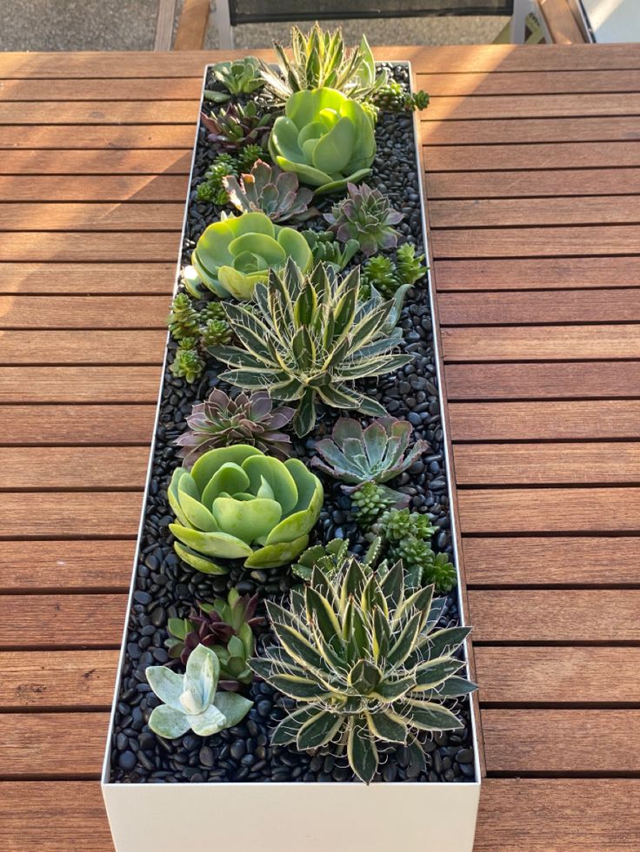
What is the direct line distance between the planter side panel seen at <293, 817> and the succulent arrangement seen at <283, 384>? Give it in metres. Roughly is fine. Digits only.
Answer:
0.29
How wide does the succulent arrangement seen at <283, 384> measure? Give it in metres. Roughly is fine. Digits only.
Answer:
0.17
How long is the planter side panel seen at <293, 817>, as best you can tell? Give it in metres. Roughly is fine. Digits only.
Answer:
0.20
